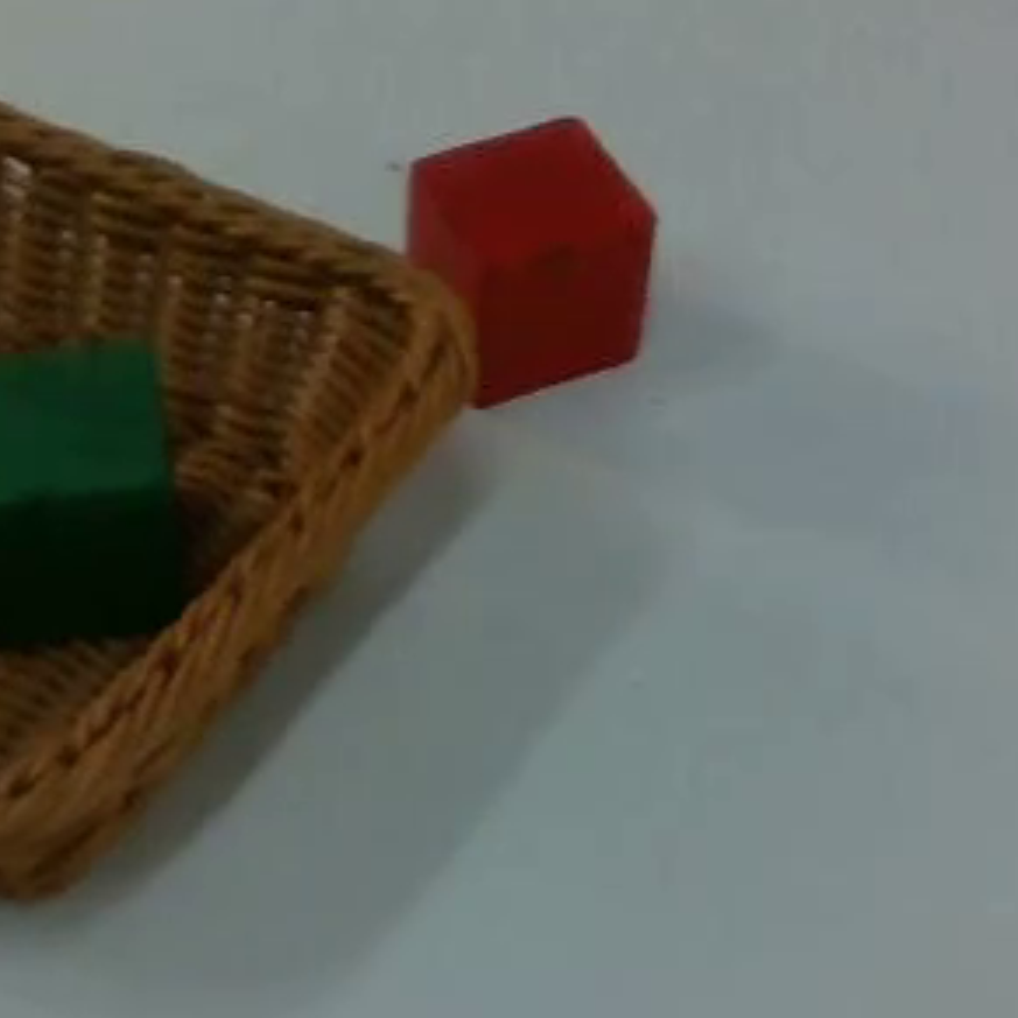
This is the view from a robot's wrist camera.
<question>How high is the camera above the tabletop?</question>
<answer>The camera is at 388 millimetres.</answer>
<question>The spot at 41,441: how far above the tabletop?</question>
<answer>Its height is 63 millimetres.</answer>
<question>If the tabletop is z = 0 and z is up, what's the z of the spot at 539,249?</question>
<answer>It's 48 millimetres up.</answer>
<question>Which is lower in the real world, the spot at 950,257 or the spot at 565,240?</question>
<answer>It's the spot at 950,257.</answer>
